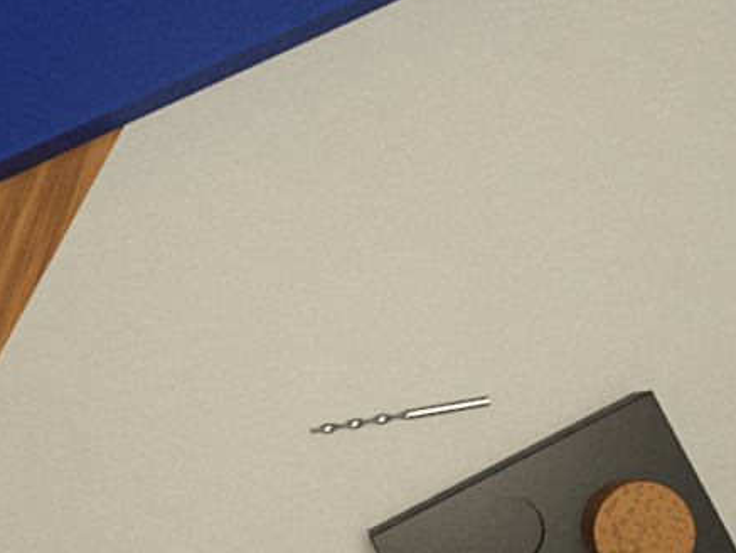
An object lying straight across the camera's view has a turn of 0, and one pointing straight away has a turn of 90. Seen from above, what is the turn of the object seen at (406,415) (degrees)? 10°
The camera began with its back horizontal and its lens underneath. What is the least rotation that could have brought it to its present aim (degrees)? 7°
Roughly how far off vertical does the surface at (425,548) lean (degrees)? 90°
